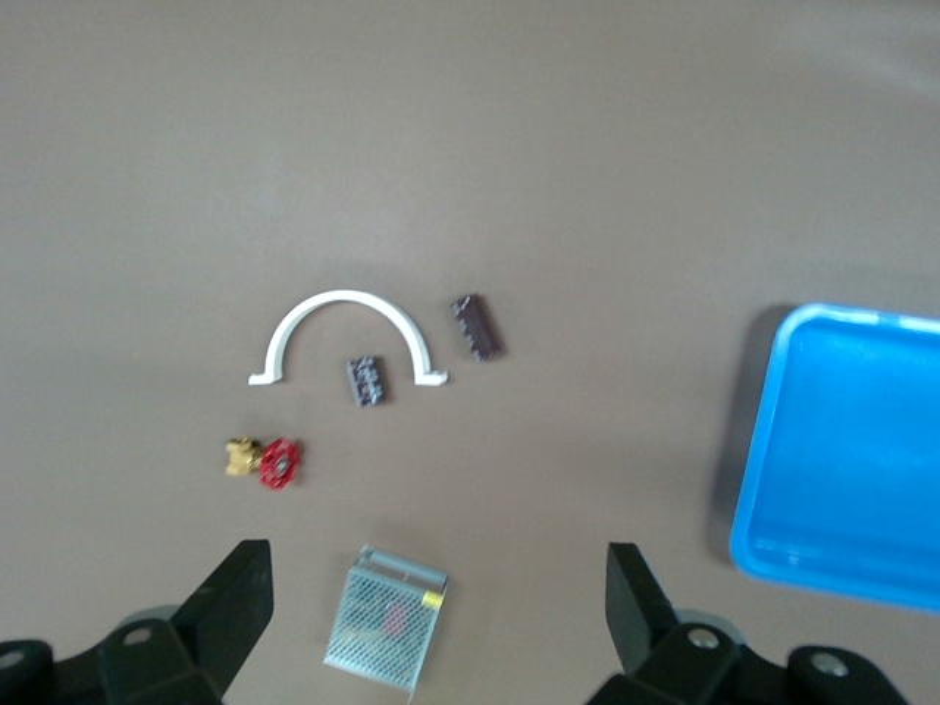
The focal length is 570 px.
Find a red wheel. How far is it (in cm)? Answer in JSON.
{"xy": [279, 463], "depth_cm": 57.2}
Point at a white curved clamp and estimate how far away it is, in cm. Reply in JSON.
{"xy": [426, 378], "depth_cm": 55.5}
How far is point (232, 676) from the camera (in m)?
0.13
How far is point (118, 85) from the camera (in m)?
0.58
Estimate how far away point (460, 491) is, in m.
0.59
